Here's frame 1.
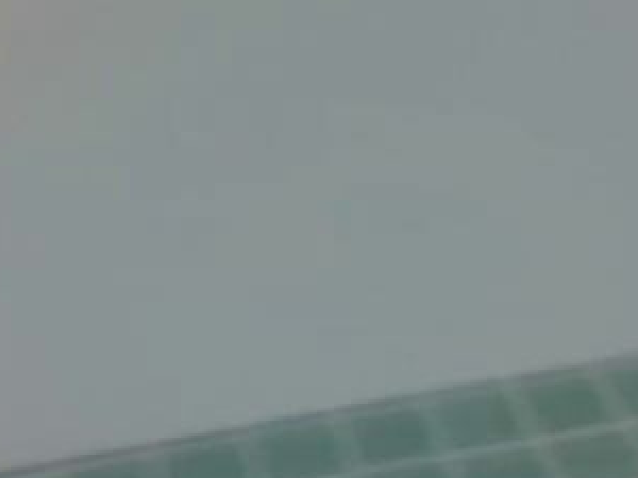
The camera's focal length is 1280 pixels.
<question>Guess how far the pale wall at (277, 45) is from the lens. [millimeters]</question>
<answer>about 508 mm</answer>
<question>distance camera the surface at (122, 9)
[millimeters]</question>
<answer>about 484 mm</answer>
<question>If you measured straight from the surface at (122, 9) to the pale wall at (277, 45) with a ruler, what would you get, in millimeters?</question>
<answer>about 63 mm</answer>
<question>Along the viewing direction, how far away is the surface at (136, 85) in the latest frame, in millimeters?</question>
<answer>about 504 mm</answer>
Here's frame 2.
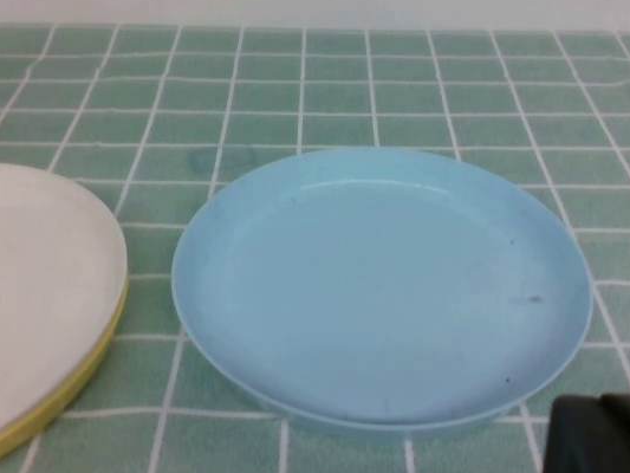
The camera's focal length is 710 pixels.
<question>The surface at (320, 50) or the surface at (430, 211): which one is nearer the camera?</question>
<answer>the surface at (430, 211)</answer>
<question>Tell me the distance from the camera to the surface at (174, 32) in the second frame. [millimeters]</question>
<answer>about 531 mm</answer>
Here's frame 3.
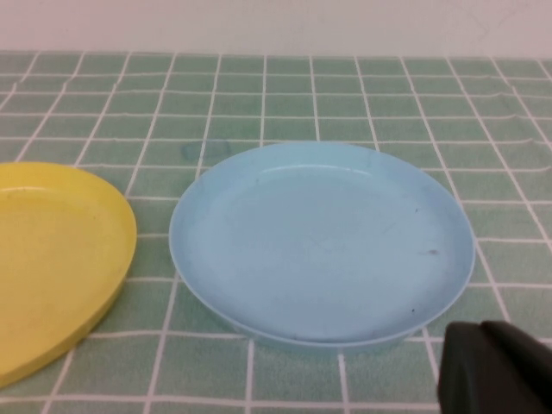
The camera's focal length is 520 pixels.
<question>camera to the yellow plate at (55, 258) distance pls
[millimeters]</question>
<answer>about 329 mm</answer>
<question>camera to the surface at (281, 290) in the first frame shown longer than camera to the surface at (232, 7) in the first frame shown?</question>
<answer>yes</answer>
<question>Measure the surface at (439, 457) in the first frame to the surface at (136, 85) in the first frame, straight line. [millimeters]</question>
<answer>about 245 mm</answer>
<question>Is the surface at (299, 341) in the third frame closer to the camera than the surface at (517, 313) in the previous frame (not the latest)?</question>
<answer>yes</answer>
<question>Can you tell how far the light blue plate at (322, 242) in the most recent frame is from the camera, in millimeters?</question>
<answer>about 343 mm</answer>
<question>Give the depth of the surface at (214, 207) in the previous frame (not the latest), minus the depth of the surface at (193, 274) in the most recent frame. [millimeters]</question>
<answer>52 mm</answer>
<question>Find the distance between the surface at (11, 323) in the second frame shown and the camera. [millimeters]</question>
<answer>about 319 mm</answer>
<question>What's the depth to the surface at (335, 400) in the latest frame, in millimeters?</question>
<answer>about 262 mm</answer>
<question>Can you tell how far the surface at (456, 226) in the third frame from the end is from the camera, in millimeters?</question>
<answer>about 585 mm</answer>
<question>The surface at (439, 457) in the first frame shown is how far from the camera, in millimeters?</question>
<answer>about 626 mm</answer>
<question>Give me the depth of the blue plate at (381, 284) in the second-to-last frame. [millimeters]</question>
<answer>about 342 mm</answer>
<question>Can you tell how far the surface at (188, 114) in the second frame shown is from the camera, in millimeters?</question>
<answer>about 453 mm</answer>
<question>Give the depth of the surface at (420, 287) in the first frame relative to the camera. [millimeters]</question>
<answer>about 603 mm</answer>
